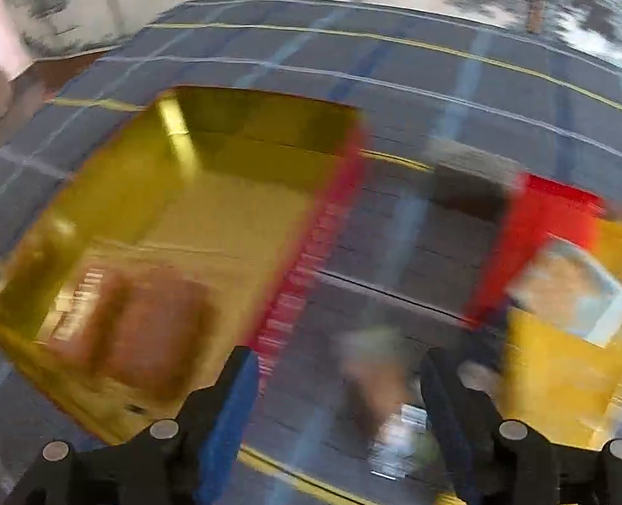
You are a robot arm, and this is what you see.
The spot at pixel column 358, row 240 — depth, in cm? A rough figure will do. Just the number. 24
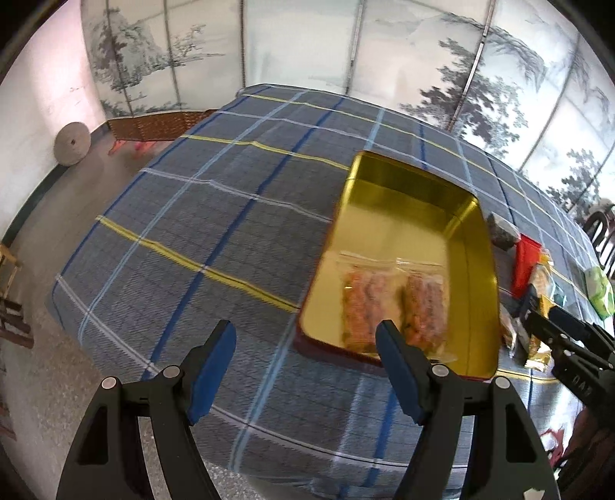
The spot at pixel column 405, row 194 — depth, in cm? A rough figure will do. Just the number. 29
